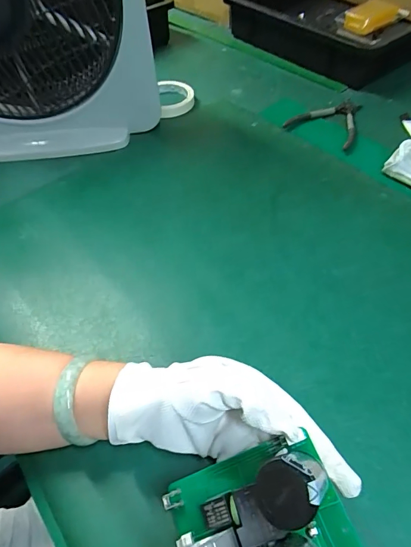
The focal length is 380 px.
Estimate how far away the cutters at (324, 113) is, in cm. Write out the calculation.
Endpoints: (284, 122), (352, 146)
Actual size ≈ 11.6 cm
Size in pixels = sqrt((352 - 284)^2 + (146 - 122)^2) = 72 px
Depth = focal length * actual size / size in pixels = 380 * 11.6 / 72 = 61.2 cm
